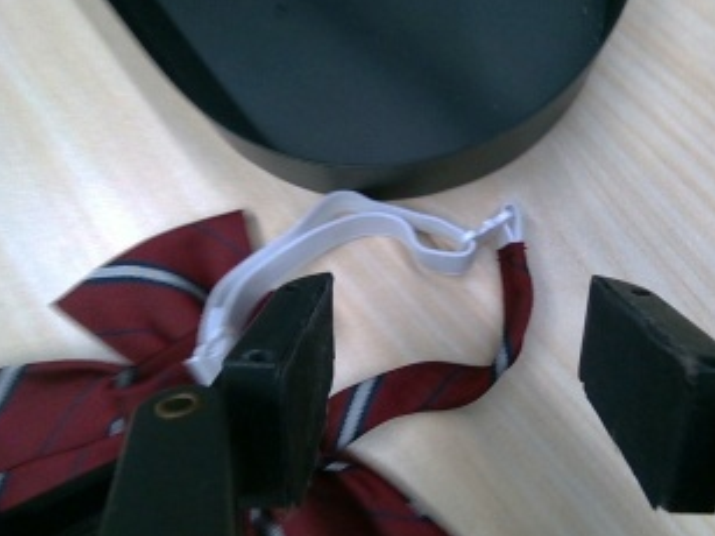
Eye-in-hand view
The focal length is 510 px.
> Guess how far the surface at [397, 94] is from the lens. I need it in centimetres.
17.0 centimeters.
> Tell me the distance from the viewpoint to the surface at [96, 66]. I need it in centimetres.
18.8 centimeters.
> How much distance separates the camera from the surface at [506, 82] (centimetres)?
16.5 centimeters.
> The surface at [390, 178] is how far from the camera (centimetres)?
14.6 centimeters.
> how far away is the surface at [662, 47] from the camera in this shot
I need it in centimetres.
16.1 centimeters.
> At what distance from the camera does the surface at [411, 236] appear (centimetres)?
15.7 centimeters.
